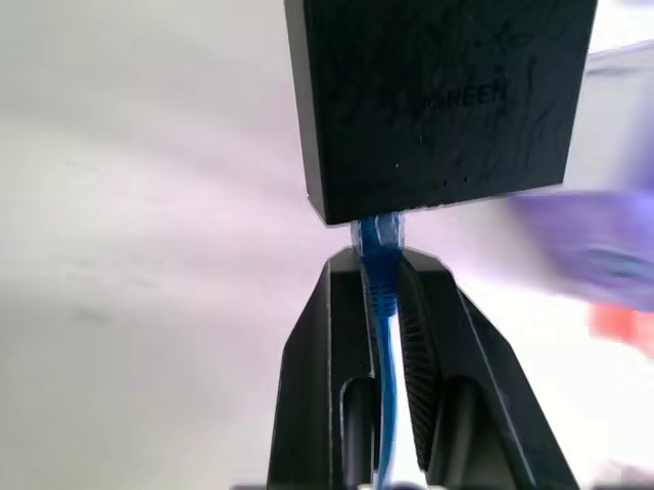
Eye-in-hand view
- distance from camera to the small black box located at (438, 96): 0.070 metres
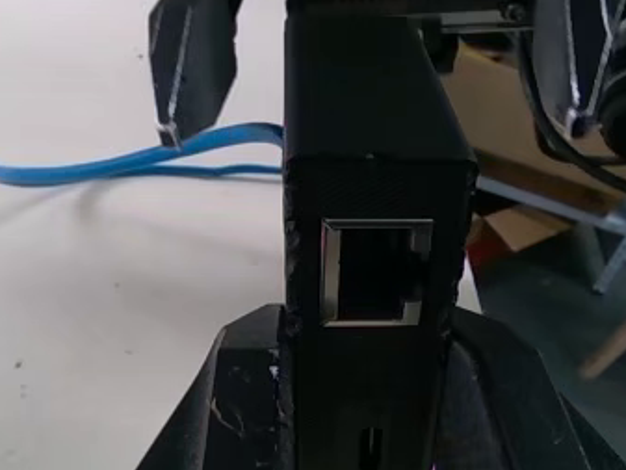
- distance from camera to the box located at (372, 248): 0.084 metres
